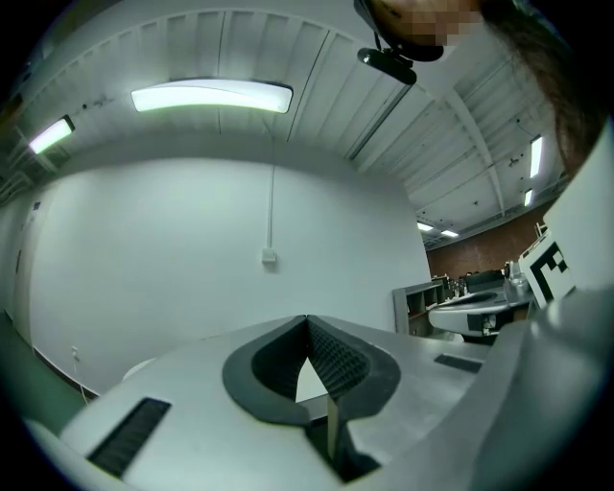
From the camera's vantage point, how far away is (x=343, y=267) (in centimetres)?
108.0

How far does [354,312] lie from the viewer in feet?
3.289

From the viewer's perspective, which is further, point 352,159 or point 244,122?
point 352,159

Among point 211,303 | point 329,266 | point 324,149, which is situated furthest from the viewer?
point 324,149

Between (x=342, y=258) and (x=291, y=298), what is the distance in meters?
0.490

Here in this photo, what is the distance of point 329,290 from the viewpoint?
990 millimetres

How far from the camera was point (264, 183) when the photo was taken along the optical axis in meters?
1.060

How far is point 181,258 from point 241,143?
3.629ft

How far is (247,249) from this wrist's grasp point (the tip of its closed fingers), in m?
0.862

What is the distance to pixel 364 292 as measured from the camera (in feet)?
3.547

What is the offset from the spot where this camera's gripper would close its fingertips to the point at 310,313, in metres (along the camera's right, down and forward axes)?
(0.020, 0.383, 0.789)

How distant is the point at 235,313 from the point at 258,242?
46.0cm

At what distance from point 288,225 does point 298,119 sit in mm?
1041

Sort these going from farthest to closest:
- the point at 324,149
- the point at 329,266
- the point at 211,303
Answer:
the point at 324,149, the point at 329,266, the point at 211,303

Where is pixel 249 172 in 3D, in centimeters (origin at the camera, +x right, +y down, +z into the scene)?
(-45.0, -59.9, 104.9)

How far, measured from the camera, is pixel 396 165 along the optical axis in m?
1.638

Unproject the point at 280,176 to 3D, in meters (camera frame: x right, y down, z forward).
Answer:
(-0.211, -0.581, 1.130)

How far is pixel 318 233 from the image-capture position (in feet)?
3.586

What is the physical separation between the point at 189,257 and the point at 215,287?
0.248 m

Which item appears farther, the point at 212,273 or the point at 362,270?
the point at 362,270

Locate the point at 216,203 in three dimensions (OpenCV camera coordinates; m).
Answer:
(-0.620, -0.297, 0.892)

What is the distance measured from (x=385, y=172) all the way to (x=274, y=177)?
160.1cm

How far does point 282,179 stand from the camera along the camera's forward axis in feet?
3.700

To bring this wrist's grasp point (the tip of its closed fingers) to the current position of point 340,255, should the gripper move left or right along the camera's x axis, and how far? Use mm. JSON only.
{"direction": "right", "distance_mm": 255}

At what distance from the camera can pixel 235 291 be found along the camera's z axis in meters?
0.790

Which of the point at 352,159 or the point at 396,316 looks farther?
the point at 352,159

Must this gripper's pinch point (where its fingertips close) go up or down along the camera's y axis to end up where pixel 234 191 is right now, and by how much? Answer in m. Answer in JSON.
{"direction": "up", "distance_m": 0.458}
